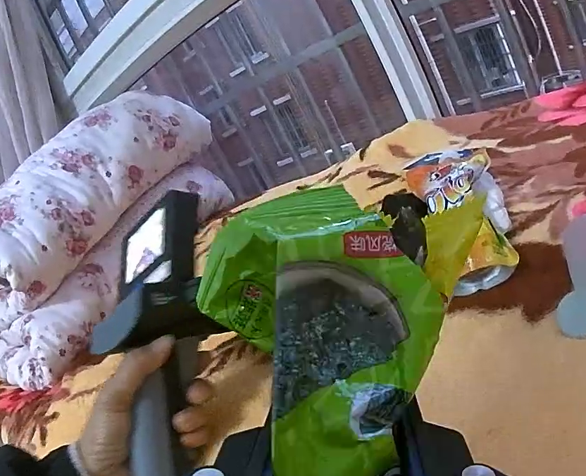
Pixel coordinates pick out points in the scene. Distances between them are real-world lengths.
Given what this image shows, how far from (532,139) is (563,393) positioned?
16.09 inches

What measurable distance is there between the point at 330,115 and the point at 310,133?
68mm

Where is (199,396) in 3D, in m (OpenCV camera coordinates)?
(-0.065, 0.104, 0.272)

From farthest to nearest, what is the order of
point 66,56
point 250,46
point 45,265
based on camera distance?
point 66,56 → point 250,46 → point 45,265

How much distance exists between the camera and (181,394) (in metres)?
0.26

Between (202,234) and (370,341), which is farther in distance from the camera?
(202,234)

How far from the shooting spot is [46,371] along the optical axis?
21.13 inches

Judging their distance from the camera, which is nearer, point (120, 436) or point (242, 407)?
point (120, 436)

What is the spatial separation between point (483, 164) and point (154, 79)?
931 millimetres

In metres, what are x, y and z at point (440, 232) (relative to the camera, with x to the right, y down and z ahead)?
(0.040, -0.002, 0.114)

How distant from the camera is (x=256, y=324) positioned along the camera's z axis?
0.13 metres

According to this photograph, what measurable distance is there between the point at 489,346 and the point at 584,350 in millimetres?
65

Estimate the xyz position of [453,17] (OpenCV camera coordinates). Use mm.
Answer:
(272, -407, 669)

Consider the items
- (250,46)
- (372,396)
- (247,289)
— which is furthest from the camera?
(250,46)

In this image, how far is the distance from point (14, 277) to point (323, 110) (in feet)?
2.23

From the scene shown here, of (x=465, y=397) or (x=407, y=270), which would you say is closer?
(x=407, y=270)

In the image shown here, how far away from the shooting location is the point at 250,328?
13.1 cm

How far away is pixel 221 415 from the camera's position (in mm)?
303

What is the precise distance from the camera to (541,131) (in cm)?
49.0

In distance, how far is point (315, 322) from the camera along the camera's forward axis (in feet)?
0.30

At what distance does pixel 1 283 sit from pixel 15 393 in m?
0.18

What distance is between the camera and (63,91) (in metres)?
1.01

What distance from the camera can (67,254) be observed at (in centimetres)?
61.0
